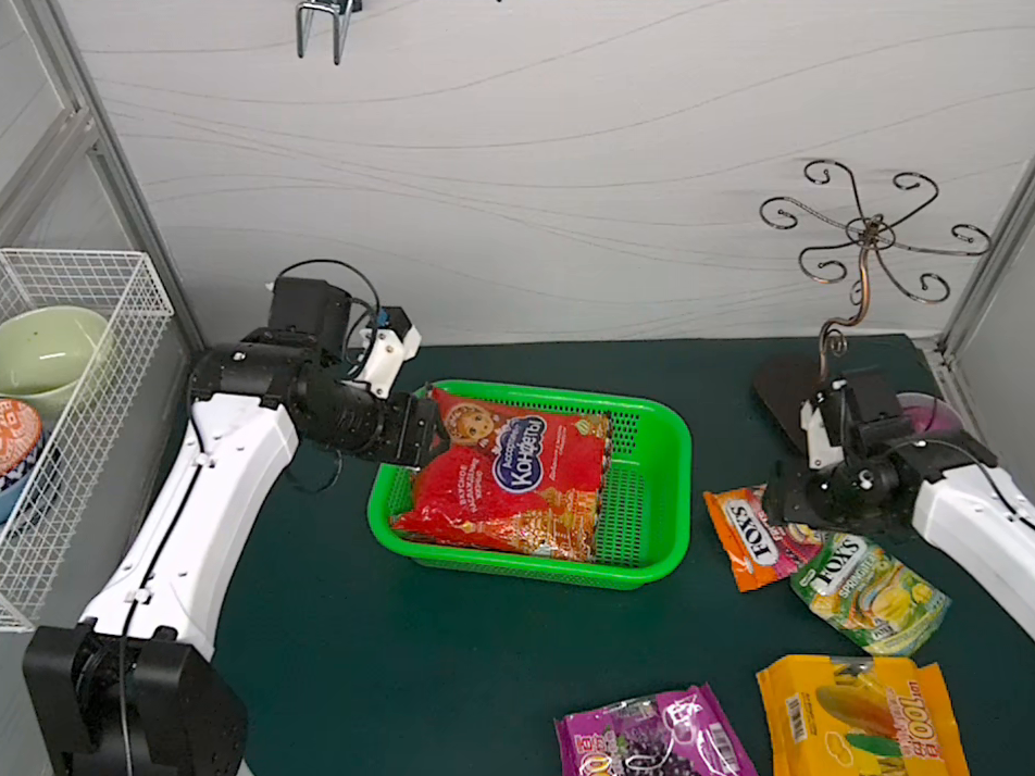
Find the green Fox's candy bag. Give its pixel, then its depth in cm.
(870, 595), 93.6 cm
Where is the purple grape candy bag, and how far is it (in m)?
(660, 770), 0.785 m
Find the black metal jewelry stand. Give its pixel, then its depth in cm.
(870, 236), 91.7 cm
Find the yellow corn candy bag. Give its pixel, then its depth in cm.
(843, 728), 80.8 cm
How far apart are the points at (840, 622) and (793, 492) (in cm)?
23.4
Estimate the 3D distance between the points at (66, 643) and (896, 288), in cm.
79.7
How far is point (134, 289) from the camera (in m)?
0.75
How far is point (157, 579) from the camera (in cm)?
46.4
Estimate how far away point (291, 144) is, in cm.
101.4
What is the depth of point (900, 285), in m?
0.84
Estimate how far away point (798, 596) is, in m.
0.95
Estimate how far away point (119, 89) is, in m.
0.95
